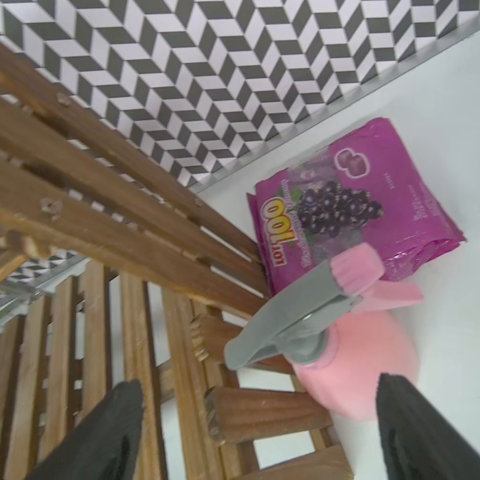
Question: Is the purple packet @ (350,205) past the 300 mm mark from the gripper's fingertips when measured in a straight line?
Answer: No

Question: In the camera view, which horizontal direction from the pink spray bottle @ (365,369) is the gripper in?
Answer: left

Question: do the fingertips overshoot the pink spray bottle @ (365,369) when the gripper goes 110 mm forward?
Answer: Yes

